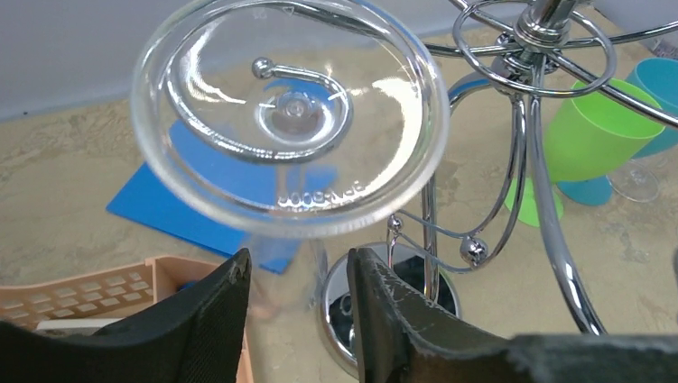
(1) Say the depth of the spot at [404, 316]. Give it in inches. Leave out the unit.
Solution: 3.3
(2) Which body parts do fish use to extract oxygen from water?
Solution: Fish use their gills to extract oxygen from water.
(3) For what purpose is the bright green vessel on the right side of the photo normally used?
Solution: Holding beverages for drinking
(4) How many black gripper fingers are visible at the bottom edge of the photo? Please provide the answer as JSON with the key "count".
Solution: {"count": 2}
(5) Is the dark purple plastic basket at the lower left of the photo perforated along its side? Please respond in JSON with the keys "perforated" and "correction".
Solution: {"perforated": true, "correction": "The basket is not dark purple; it is a light peach colour."}
